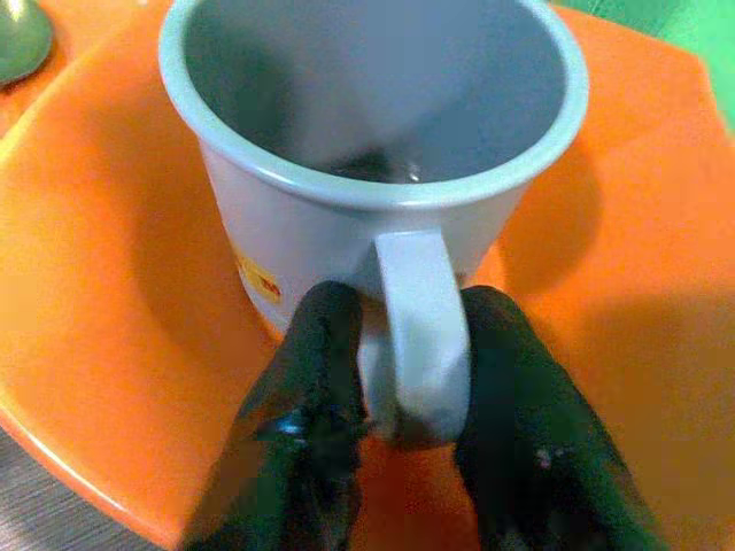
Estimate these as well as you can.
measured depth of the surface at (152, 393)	9.8cm
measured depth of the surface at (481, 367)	6.8cm
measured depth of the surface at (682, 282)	12.4cm
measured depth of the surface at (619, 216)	14.0cm
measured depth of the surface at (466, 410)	6.9cm
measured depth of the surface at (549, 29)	10.1cm
